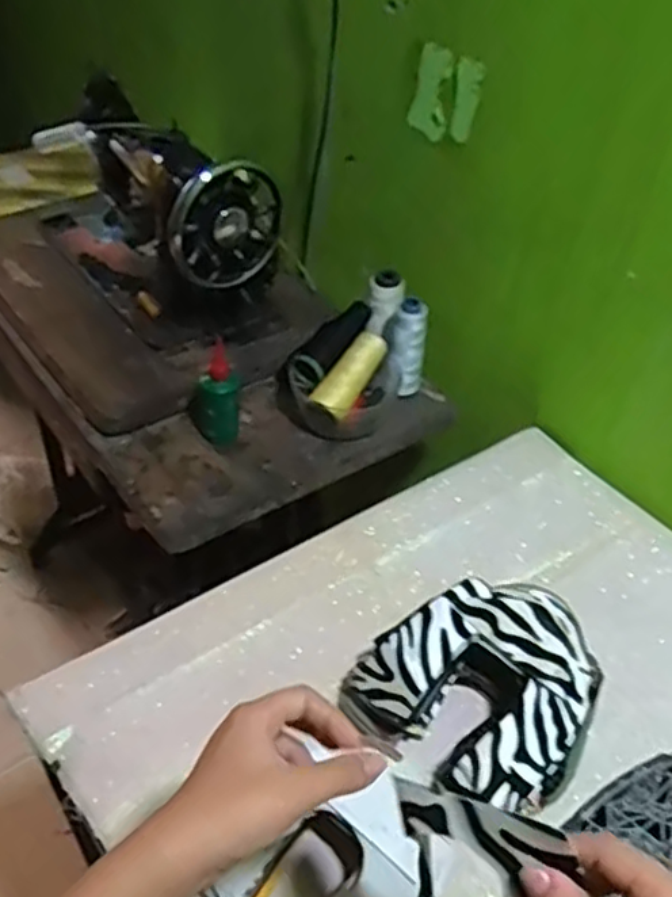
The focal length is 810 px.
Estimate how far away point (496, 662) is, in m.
0.591
